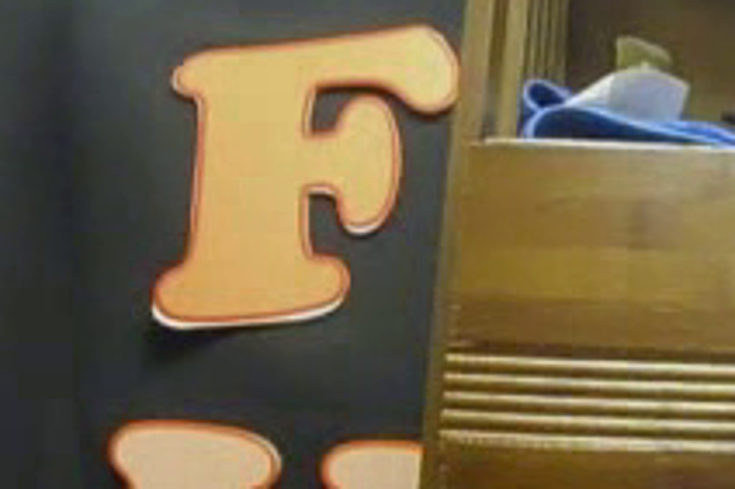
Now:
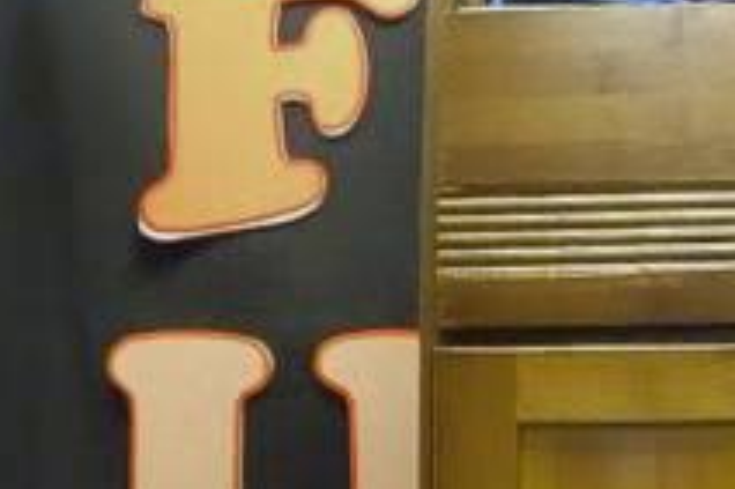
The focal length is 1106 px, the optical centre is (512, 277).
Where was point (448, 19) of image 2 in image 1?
[477, 147]
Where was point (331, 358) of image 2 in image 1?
[338, 465]
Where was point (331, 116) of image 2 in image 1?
[358, 212]
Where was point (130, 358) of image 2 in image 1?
[133, 446]
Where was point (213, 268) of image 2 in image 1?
[225, 361]
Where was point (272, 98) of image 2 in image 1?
[299, 189]
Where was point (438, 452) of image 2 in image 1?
out of view
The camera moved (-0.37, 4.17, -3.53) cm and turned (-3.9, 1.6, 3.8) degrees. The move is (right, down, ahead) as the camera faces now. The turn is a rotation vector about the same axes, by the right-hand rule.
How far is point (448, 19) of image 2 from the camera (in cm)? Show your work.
Match in image 1: (477, 147)
Lens distortion: too large to triangulate
Depth by eye ≈ 47.0 cm
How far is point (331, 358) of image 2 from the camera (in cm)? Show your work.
Match in image 1: (338, 465)
Lens distortion: too large to triangulate
Depth by eye ≈ 91.6 cm
